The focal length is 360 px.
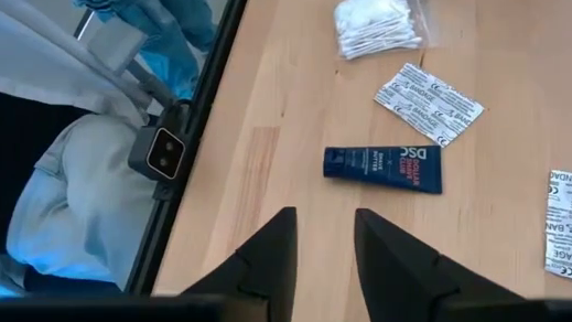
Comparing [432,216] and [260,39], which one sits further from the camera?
[260,39]

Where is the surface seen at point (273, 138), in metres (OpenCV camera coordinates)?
(-0.013, -0.024, 0.381)

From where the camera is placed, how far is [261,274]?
65 millimetres

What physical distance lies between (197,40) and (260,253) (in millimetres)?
1539

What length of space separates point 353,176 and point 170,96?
30.03 inches

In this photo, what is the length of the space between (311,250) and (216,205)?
11.2cm

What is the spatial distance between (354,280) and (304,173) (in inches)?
4.36

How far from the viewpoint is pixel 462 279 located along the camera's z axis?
6.4 cm

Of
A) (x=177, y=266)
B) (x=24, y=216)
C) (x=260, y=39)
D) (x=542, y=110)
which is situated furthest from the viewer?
(x=24, y=216)

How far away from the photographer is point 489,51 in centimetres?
34.4

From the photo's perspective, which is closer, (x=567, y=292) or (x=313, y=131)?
(x=567, y=292)

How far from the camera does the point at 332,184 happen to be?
337 millimetres

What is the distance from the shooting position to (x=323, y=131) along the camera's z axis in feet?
1.196

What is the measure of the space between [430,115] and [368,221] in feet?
0.899

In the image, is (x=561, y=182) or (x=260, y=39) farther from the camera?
(x=260, y=39)

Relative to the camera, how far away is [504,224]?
277 mm

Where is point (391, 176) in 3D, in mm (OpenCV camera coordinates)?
(92, 14, 307)

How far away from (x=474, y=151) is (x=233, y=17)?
34.5 centimetres

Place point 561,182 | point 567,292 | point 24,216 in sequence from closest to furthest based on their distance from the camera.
point 567,292, point 561,182, point 24,216

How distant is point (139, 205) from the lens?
47.9 cm

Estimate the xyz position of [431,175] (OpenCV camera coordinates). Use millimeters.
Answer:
(126, 13, 306)

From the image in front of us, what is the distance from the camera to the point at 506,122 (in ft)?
1.017

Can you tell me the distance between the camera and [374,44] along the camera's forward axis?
37.8cm
